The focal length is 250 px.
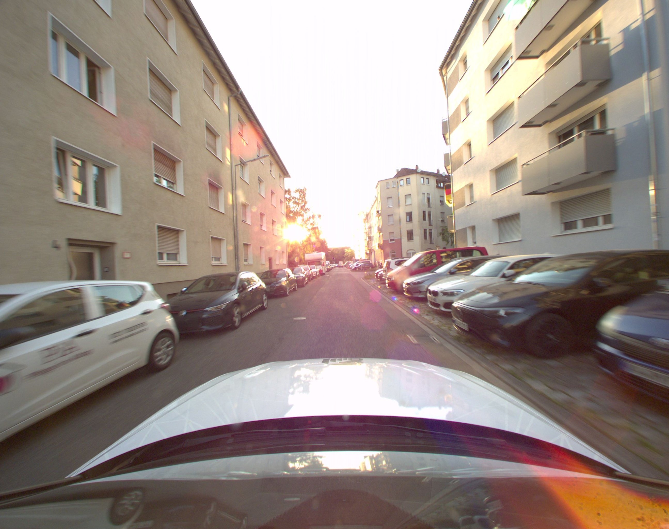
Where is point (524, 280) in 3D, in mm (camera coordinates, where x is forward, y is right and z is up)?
(4654, 3440, -328)

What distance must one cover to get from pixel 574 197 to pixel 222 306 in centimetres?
1278

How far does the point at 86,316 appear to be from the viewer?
9.83 ft

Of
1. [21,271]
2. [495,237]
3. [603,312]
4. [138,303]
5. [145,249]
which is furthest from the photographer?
[495,237]

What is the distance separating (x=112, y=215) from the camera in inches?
303

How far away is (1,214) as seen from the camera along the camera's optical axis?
516cm

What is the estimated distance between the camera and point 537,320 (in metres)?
3.67

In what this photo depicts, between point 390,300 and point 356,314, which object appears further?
point 390,300

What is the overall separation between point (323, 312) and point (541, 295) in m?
5.27

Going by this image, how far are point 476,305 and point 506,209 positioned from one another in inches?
450

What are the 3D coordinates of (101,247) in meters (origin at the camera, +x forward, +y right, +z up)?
(7.70, -7.31, 0.49)

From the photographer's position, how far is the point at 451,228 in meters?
21.8

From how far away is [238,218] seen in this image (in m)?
17.2

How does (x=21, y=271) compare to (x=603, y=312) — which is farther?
(x=21, y=271)

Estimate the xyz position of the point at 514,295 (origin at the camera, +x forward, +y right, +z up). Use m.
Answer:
(3.96, 2.77, -0.50)

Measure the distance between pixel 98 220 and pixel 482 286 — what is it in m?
10.2

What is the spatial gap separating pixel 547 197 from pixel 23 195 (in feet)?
53.9

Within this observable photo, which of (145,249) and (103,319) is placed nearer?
(103,319)

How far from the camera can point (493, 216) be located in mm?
14092

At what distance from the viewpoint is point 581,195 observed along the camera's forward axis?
30.6 ft

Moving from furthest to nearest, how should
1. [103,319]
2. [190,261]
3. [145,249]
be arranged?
1. [190,261]
2. [145,249]
3. [103,319]

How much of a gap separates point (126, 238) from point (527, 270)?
11273 millimetres

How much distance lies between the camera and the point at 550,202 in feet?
33.8
